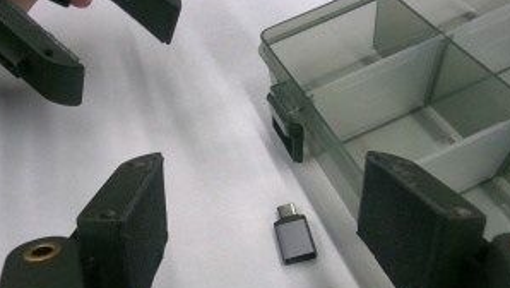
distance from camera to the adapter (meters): 0.155
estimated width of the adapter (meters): 0.014
